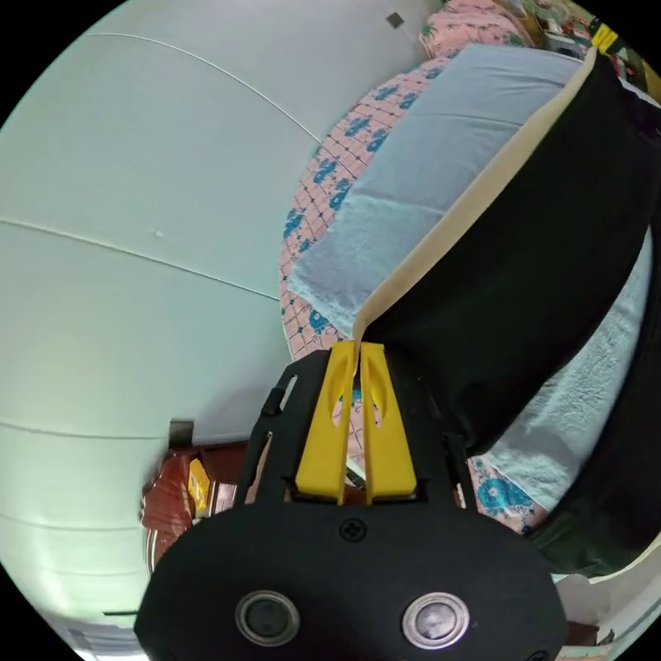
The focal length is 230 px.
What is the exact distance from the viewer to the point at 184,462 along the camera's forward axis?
0.818 m

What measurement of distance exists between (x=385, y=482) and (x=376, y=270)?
378mm

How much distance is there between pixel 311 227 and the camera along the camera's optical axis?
53.7 centimetres

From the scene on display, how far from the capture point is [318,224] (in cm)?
53.4

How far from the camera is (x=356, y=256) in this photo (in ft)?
1.422

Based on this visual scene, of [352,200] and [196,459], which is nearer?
[352,200]

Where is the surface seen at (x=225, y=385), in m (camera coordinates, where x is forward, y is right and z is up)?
(1.001, -0.492, -0.248)

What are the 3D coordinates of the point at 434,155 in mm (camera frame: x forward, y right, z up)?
(353, 193, 350)

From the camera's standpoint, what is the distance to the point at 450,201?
0.325 m

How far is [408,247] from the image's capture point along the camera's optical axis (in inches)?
14.36

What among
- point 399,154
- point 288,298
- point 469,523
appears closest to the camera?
point 469,523

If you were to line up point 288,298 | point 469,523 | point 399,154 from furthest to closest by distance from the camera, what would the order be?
point 288,298 → point 399,154 → point 469,523

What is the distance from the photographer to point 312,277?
1.638 ft

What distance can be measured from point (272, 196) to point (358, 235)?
20.55 inches

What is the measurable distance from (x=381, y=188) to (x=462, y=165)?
168mm

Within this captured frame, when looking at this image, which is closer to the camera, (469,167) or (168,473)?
(469,167)

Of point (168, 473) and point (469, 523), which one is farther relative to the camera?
point (168, 473)

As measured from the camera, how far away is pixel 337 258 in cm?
46.4

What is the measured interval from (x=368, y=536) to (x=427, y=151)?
1.829 ft

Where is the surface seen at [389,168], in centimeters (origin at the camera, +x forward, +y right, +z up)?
(41.9, 11.6, 35.1)

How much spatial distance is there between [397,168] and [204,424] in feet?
4.046

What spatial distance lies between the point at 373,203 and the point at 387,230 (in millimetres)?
85

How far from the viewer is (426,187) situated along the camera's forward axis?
1.177 ft
